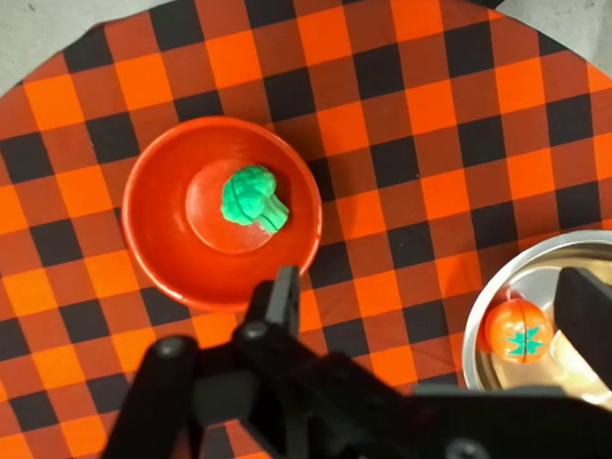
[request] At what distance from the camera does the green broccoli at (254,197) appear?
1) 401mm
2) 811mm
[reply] 1
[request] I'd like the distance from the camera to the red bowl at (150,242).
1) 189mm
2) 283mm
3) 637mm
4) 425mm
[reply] 4
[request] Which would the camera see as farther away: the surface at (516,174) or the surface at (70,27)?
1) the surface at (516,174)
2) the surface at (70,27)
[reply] 2
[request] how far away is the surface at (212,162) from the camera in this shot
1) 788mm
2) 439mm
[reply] 2
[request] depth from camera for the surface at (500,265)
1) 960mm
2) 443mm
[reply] 2
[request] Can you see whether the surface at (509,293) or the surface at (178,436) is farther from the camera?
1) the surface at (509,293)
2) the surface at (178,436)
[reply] 1
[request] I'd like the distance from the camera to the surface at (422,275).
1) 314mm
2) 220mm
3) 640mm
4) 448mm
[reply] 4
